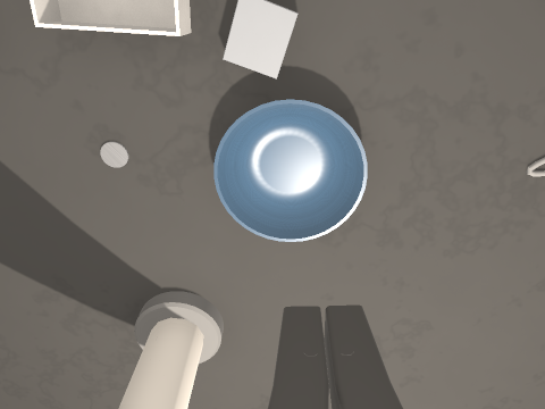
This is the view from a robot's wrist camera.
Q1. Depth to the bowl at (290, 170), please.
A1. The bowl at (290, 170) sits about 34.2 centimeters away.

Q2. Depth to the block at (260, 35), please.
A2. The block at (260, 35) sits about 27.7 centimeters away.

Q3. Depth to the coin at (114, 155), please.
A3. The coin at (114, 155) sits about 34.5 centimeters away.

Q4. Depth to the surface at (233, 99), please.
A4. The surface at (233, 99) sits about 32.0 centimeters away.

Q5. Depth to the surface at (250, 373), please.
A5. The surface at (250, 373) sits about 46.5 centimeters away.

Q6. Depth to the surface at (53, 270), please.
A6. The surface at (53, 270) sits about 40.6 centimeters away.

